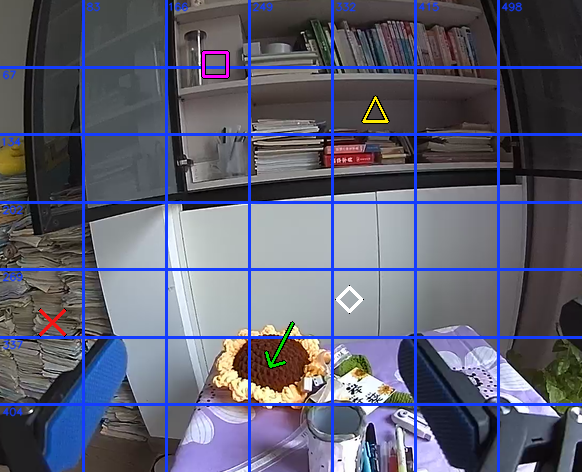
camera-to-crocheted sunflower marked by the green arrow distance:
19.6 inches
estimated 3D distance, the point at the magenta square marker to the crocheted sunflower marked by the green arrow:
31.5 inches
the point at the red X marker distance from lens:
35.8 inches
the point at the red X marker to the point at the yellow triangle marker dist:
55.5 inches
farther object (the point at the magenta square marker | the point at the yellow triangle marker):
The point at the yellow triangle marker
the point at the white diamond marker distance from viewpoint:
34.2 inches
